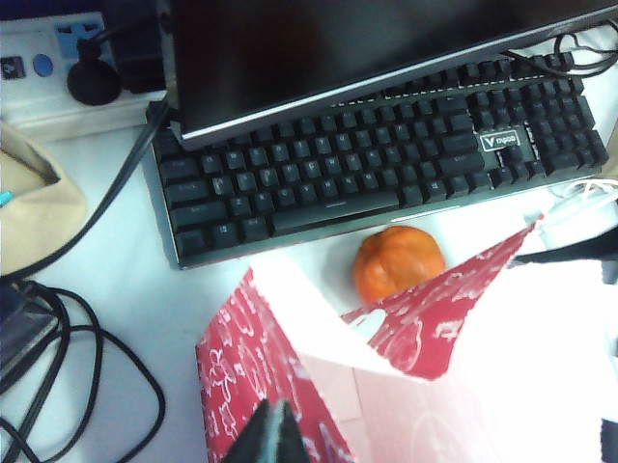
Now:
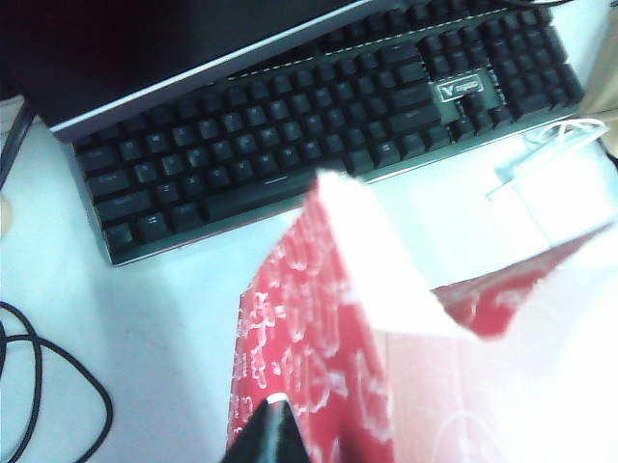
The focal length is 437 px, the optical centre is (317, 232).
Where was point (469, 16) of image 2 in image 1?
[511, 79]
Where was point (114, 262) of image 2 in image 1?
[181, 265]
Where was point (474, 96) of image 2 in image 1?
[514, 149]
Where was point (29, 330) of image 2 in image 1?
[93, 321]
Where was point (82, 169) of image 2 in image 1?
[163, 176]
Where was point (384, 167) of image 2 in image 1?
[432, 203]
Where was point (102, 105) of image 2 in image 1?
[230, 121]
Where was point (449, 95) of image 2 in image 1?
[490, 145]
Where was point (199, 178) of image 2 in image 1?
[268, 196]
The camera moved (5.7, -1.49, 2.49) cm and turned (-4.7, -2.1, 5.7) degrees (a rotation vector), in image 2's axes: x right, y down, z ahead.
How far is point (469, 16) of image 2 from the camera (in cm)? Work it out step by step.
In image 1: (511, 79)
Lens distortion: small
Without the rotation = (511, 79) rotated by (4.7, 2.1, -5.7) degrees = (519, 14)
Shift in x = 519 - 469 = 50 px
Pixels from centre = 519 - 317 = 202 px
Depth = (focal length × move right - pixels from centre × move ahead) / shift = (437 × 5.7 - 202 × 2.49) / 50 = (2490.9 - 502.98) / 50 = 1987.92 / 50 = 39.8 cm
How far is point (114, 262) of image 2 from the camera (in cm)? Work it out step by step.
In image 1: (181, 265)
Lens distortion: small
Without the rotation = (181, 265) rotated by (4.7, 2.1, -5.7) degrees = (201, 241)
Shift in x = 201 - 114 = 87 px
Pixels from centre = 201 - 317 = -116 px
Depth = (focal length × move right - pixels from centre × move ahead) / shift = (437 × 5.7 - (-116) × 2.49) / 87 = (2490.9 - (-288.84)) / 87 = 2779.74 / 87 = 32.0 cm
